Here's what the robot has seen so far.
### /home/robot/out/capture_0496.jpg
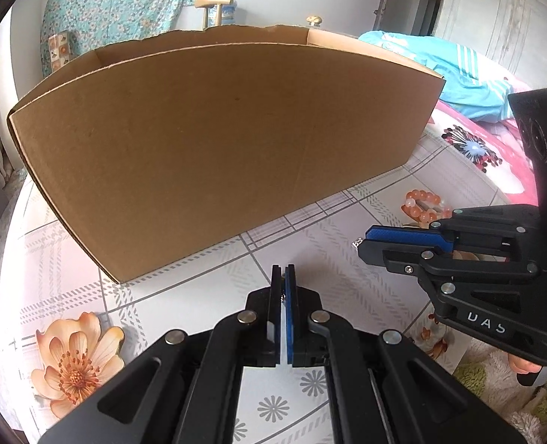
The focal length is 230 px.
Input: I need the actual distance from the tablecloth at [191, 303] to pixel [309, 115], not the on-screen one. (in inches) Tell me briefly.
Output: 4.5 inches
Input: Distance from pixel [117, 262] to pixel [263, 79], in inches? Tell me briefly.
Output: About 4.4 inches apart.
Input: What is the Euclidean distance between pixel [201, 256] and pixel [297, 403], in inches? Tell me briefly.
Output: 3.9 inches
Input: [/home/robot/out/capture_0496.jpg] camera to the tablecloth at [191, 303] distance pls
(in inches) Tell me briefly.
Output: Depth: 4.5 inches.
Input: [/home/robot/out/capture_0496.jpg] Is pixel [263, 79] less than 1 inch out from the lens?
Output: No.
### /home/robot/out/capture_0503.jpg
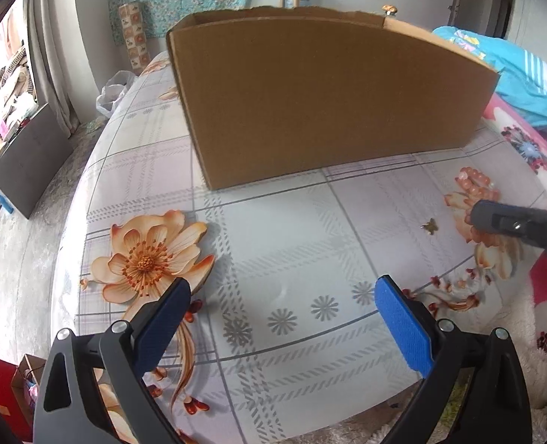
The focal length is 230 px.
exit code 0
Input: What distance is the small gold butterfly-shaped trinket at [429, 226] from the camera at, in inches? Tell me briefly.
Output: Roughly 5.6 inches.
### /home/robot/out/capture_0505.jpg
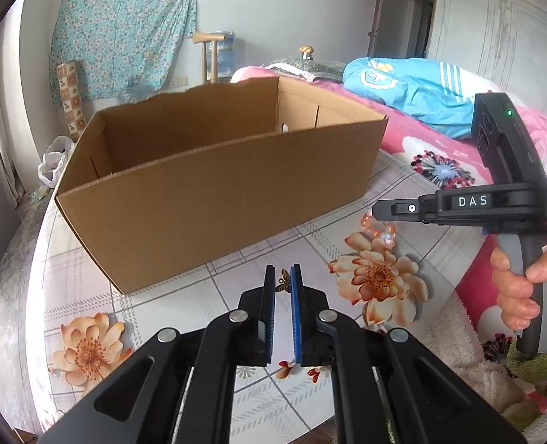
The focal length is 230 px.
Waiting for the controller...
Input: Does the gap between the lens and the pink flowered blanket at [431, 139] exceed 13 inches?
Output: Yes.
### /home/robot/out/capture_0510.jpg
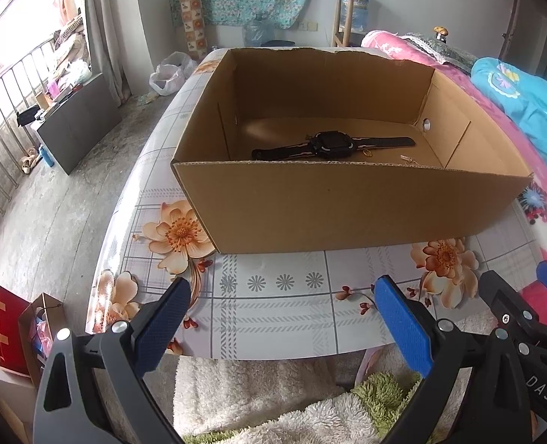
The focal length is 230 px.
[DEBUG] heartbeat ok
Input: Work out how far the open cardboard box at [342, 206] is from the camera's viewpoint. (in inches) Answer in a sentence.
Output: The depth is 5.4 inches.
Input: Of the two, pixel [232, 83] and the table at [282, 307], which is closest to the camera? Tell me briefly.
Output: Going with the table at [282, 307].
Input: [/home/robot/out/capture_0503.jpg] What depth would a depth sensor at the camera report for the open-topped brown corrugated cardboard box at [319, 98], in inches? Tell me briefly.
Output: Around 4.6 inches.
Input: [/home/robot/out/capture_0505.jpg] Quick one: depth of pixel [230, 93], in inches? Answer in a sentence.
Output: The depth is 12.2 inches.
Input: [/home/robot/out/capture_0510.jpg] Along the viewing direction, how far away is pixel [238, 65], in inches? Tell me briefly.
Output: Estimated at 9.4 inches.
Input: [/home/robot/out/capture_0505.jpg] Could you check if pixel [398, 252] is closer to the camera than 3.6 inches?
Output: No.
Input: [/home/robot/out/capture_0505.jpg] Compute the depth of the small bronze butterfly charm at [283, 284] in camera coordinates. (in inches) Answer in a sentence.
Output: I'd estimate 7.5 inches.
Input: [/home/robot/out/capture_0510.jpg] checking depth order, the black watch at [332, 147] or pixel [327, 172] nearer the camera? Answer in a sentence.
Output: That would be pixel [327, 172].
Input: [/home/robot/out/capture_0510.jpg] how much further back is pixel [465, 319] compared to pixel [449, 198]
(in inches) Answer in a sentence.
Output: Pixel [465, 319] sits 1.8 inches further back.
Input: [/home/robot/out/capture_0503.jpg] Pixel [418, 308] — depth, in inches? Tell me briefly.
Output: 2.9 inches, roughly.
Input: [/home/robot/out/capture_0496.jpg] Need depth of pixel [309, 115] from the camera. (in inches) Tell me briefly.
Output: Looks like 3.9 inches.
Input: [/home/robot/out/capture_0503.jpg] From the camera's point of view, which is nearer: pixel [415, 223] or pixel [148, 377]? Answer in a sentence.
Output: It's pixel [148, 377].
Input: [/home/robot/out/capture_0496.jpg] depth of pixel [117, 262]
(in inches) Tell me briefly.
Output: Close to 3.9 inches.
